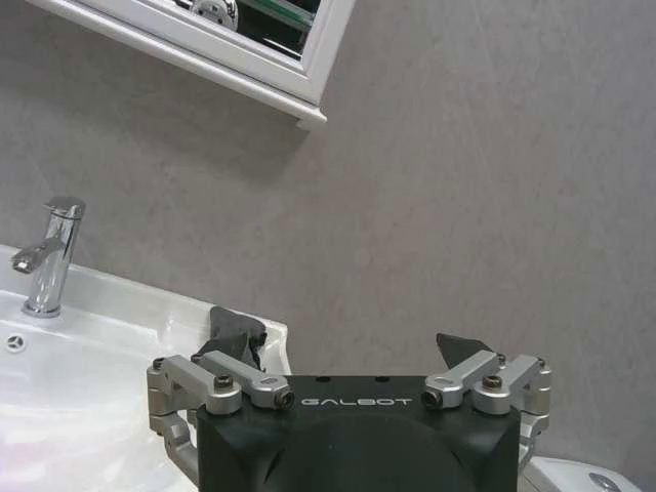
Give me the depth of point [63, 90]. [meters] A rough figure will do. 0.65m
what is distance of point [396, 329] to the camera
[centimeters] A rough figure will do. 87cm
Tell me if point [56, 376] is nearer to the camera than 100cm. yes
